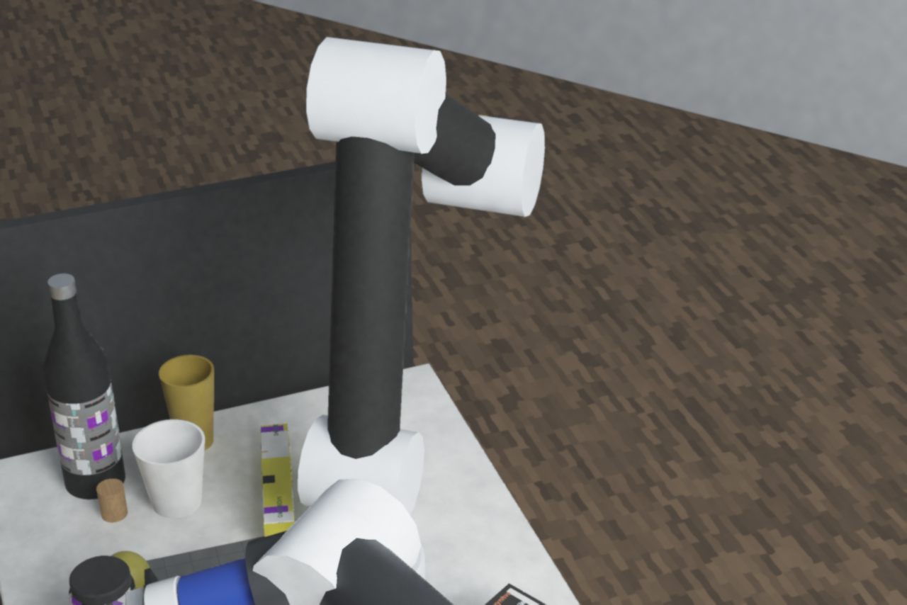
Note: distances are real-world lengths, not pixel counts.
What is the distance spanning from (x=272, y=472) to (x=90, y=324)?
1.163ft

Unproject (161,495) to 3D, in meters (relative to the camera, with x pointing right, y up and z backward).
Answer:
(-0.353, -0.234, -1.843)

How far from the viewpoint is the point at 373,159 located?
1.515 m

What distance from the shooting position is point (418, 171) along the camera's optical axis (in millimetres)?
4037

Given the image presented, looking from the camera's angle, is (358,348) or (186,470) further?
(186,470)

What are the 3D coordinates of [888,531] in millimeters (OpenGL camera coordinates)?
(821, -432, -2871)

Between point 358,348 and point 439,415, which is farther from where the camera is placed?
point 439,415

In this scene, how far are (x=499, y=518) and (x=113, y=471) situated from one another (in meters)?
0.483

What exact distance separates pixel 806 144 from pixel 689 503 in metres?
1.562

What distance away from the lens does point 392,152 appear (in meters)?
1.518

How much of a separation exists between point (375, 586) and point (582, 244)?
2.565m

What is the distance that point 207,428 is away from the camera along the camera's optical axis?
1.960 meters

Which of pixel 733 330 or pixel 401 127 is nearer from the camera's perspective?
pixel 401 127

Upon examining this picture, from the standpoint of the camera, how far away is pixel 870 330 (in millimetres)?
3423

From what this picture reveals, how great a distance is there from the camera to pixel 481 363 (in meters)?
3.321

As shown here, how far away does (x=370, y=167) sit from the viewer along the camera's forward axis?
1.518m

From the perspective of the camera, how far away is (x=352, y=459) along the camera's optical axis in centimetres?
164.2
